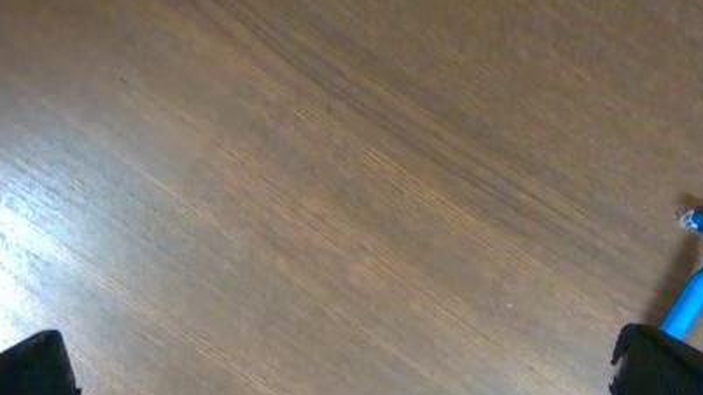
The estimated distance from the surface at x=156, y=154 to the surface at x=271, y=140 is 7.5 cm.
The estimated distance from the surface at x=201, y=11 to the surface at x=565, y=388 is 31.4 cm.
The estimated distance from the surface at x=462, y=346 to the surface at x=535, y=235 is 8.0 cm.
The surface at x=462, y=346 is at a depth of 34.6 cm.
The distance between the lens and the surface at x=156, y=154 is 35.3 cm.
In camera coordinates, the surface at x=55, y=147 has a depth of 36.1 cm.
From the lens, the surface at x=201, y=11 is about 33.8 cm away.
